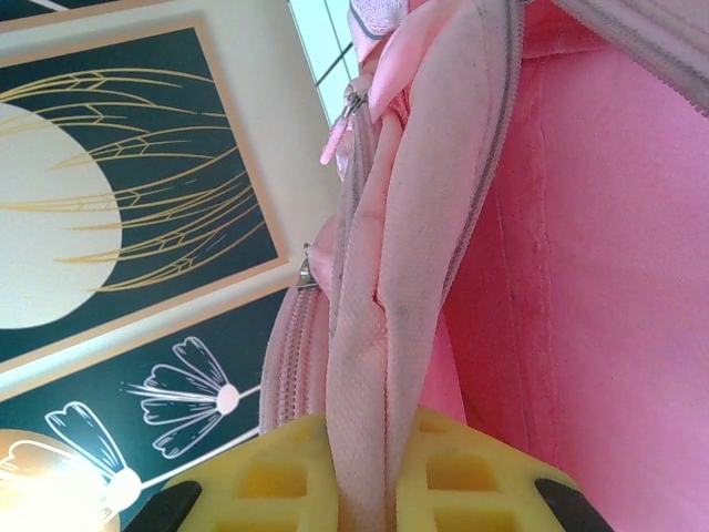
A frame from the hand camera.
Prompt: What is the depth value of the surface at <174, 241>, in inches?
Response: Around 21.9in

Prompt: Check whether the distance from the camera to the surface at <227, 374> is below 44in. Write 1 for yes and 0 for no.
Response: 1

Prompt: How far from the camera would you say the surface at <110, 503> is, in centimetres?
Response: Around 56.2cm

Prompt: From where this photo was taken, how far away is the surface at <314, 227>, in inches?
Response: Around 23.7in

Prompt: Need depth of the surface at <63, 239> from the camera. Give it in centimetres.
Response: Around 51.7cm

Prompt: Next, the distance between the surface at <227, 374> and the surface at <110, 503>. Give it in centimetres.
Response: Around 21.9cm

